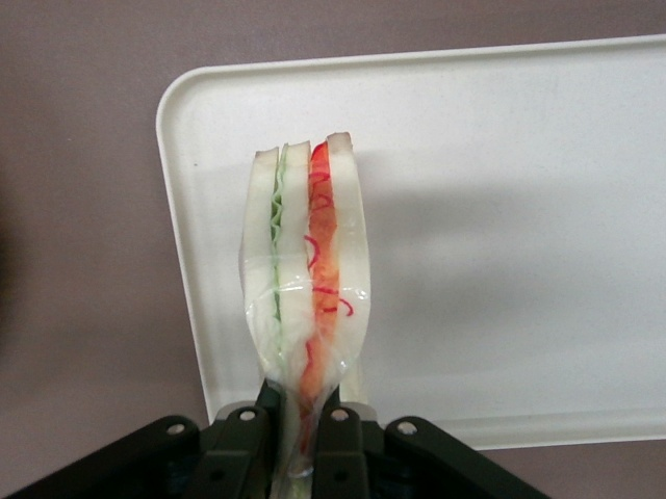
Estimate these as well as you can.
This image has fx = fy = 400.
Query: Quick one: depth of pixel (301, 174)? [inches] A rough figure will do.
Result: Roughly 7 inches from the viewpoint.
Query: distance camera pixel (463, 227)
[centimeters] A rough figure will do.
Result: Looks like 26 centimeters.
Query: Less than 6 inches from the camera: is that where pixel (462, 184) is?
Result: No.
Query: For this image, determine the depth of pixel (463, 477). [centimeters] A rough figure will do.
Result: I'd say 9 centimeters.
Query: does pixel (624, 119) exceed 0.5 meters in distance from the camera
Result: No.
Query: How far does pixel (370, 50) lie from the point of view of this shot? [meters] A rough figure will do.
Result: Approximately 0.23 meters.
